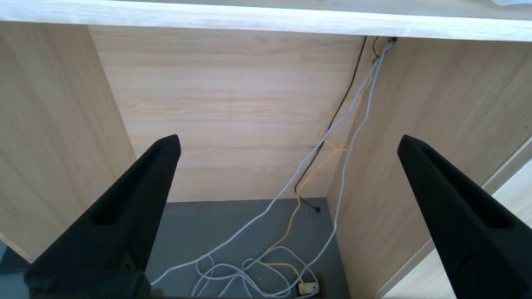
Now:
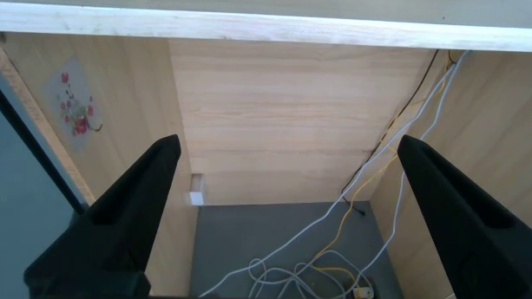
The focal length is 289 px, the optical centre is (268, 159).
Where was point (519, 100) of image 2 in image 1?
[425, 92]
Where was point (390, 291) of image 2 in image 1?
[336, 286]
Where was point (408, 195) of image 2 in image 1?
[353, 190]
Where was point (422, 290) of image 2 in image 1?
[362, 286]
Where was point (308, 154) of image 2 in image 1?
[254, 150]
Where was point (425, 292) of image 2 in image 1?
[365, 287]
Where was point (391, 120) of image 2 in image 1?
[332, 115]
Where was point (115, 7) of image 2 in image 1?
out of view
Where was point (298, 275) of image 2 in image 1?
[244, 270]
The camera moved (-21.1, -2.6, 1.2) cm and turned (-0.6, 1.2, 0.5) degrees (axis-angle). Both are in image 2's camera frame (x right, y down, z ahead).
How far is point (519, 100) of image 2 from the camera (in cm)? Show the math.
In image 1: (425, 92)
Lens distortion: small
Without the rotation = (425, 92) rotated by (0.6, -1.2, -0.5) degrees = (417, 88)
Parallax in x = 417 - 519 = -102 px
Pixels from centre = 417 - 268 = 149 px
Depth = (focal length × move right - pixels from centre × move ahead) / parallax = (289 × (-21.1) - 149 × 1.2) / (-102) = (-6097.9 - 178.8) / (-102) = -6276.7 / (-102) = 61.5 cm
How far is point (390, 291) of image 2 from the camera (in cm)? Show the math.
In image 1: (336, 286)
Lens distortion: small
Without the rotation = (336, 286) rotated by (0.6, -1.2, -0.5) degrees = (330, 281)
Parallax in x = 330 - 390 = -60 px
Pixels from centre = 330 - 268 = 62 px
Depth = (focal length × move right - pixels from centre × move ahead) / parallax = (289 × (-21.1) - 62 × 1.2) / (-60) = (-6097.9 - 74.4) / (-60) = -6172.3 / (-60) = 102.9 cm
